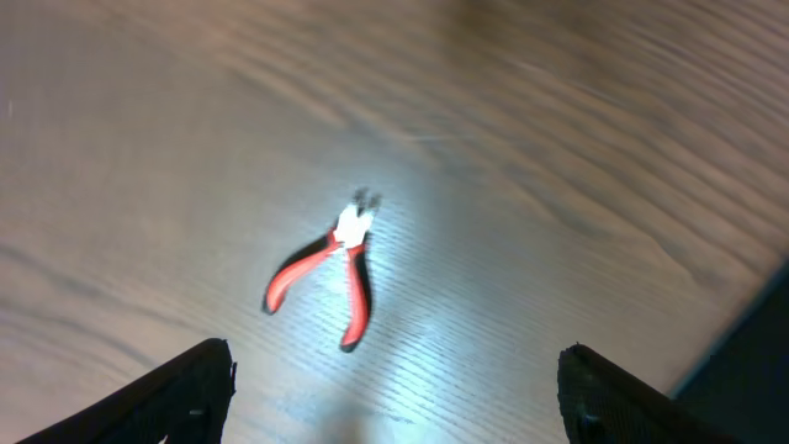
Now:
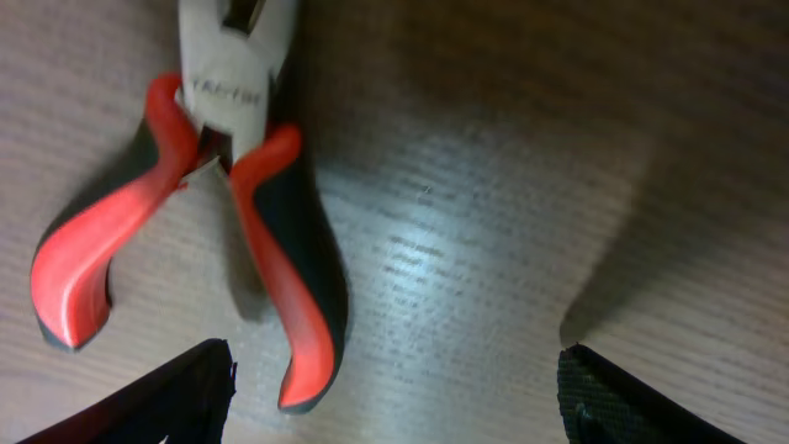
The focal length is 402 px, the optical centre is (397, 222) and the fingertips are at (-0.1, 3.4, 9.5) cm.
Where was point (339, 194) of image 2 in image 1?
[375, 261]
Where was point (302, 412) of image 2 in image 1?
[350, 351]
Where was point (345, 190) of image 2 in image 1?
[377, 260]
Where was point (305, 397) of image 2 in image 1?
[351, 341]
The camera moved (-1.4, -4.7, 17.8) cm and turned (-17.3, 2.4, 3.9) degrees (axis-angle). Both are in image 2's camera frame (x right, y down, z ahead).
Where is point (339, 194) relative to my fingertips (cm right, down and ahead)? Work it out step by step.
Same point in image 1: (375, 261)
Lens distortion: small
With the camera's turn undone = (375, 261) rotated by (17.3, -2.4, -3.9) degrees = (356, 140)
Parallax in y = 140 − 194 = -54 px
Pixels from centre = 140 − 222 = -82 px
Depth = (focal length × move down − pixels from centre × move ahead) / parallax = (402 × (-4.7) − (-82) × 17.8) / (-54) = (-1889.4 − (-1459.6)) / (-54) = -429.8 / (-54) = 8.0 cm
Right of the camera = (x − centre x) × depth / focal length = (339 − 397) × 8.0 / 402 = -1.2 cm
Down from the camera = (y − centre y) × depth / focal length = (194 − 222) × 8.0 / 402 = -0.6 cm
Offset = (right, down, depth) − fingertips = (-1.2, -0.6, 8.0) − (-0.1, 3.4, 9.5) = (-1.1, -4.0, -1.5) cm
Is that point where the fingertips would close? no
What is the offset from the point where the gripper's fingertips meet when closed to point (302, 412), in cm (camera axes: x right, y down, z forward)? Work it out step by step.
Same point in image 1: (350, 351)
Lens distortion: small
With the camera's turn undone = (350, 351) rotated by (17.3, -2.4, -3.9) degrees = (340, 229)
Parallax in y = 229 − 412 = -183 px
Pixels from centre = 229 − 222 = 7 px
Depth = (focal length × move down − pixels from centre × move ahead) / parallax = (402 × (-4.7) − 7 × 17.8) / (-183) = (-1889.4 − 124.6) / (-183) = -2014 / (-183) = 11.0 cm
Right of the camera = (x − centre x) × depth / focal length = (302 − 397) × 11.0 / 402 = -2.6 cm
Down from the camera = (y − centre y) × depth / focal length = (412 − 222) × 11.0 / 402 = 5.2 cm
Offset = (right, down, depth) − fingertips = (-2.6, 5.2, 11.0) − (-0.1, 3.4, 9.5) = (-2.5, 1.8, 1.5) cm
Is that point where the fingertips would close? no
